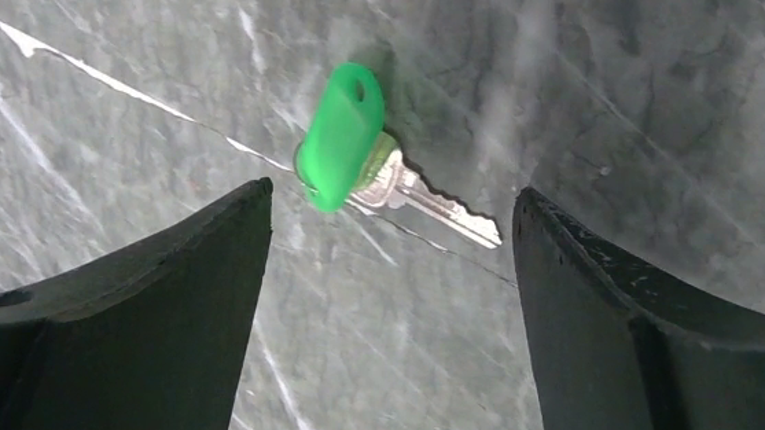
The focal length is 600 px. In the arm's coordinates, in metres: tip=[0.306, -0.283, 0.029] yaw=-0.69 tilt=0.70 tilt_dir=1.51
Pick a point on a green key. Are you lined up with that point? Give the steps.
Green key: at (341, 139)
Going straight down, the gripper lands at: (419, 174)
Gap right in the picture ≈ -0.017 m
Gap up in the picture ≈ 0.012 m
Picture right, in the arm's axes = (cos(yaw), sin(yaw)) = (cos(-0.69), sin(-0.69)) = (0.771, -0.637)
Picture up, in the arm's axes = (-sin(yaw), cos(yaw)) = (0.637, 0.771)
Move = gap right × picture right + gap up × picture up = -0.017 × (0.771, -0.637) + 0.012 × (0.637, 0.771) = (-0.005, 0.020) m
Goal = tip + move = (0.306, -0.283) + (-0.005, 0.020) = (0.301, -0.263) m
Distance to move = √((-0.005)² + 0.020²) = 0.021 m
Lined up (within 0.02 m)? 0.021 ≥ 0.02, so no
